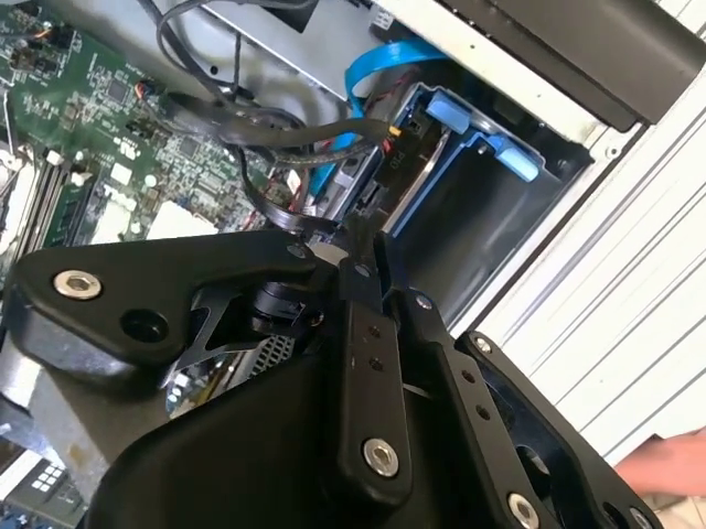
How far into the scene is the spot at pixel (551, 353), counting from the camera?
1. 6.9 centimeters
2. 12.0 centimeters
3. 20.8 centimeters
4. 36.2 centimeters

4

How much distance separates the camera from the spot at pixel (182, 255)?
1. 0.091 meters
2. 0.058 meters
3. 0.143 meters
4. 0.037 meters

1

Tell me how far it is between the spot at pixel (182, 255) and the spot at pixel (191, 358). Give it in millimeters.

22 millimeters

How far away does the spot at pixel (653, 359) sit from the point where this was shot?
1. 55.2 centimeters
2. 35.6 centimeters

2

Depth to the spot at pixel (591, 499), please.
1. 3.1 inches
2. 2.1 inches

1

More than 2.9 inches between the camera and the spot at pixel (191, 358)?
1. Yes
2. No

1

